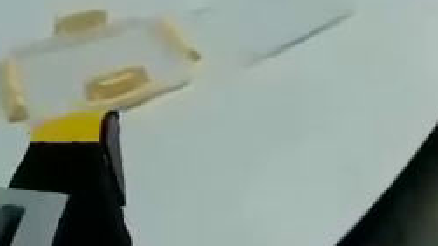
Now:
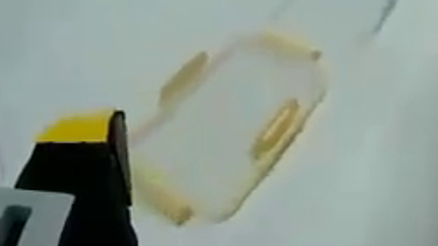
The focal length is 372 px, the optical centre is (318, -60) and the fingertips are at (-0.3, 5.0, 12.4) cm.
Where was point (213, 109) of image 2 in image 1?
[90, 57]
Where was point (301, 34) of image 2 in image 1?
[191, 34]
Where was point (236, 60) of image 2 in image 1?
[132, 33]
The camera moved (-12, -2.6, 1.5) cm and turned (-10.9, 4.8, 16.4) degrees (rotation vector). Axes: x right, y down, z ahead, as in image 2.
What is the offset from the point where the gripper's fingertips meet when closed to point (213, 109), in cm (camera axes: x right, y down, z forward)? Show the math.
Match in image 1: (90, 57)
Lens distortion: too large to triangulate
Estimated depth ≈ 28.7 cm
Right of the camera ≈ -9.0 cm
Down from the camera ≈ 14.5 cm
Offset = (right, down, depth) - fingertips = (-9.0, 14.5, 28.7) - (-0.3, 5.0, 12.4) = (-8.7, 9.5, 16.3) cm
Between the fingers? no
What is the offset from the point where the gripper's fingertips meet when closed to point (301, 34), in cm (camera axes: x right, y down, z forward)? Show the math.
Match in image 1: (191, 34)
Lens distortion: noticeable, but triangulation still works here
With the camera's turn undone = (191, 34) rotated by (10.9, -4.8, -16.4) degrees = (183, 0)
Parallax in x = 183 - 301 = -118 px
Pixels from centre = 183 - 318 = -135 px
Depth = (focal length * move right - pixels from centre * move ahead) / parallax = (372 * (-12) - (-135) * 1.5) / (-118) = (-4464 - (-202.5)) / (-118) = -4261.5 / (-118) = 36.1 cm
Right of the camera ≈ -1.7 cm
Down from the camera ≈ 9.3 cm
Offset = (right, down, depth) - fingertips = (-1.7, 9.3, 36.1) - (-0.3, 5.0, 12.4) = (-1.4, 4.3, 23.7) cm
Between the fingers? no
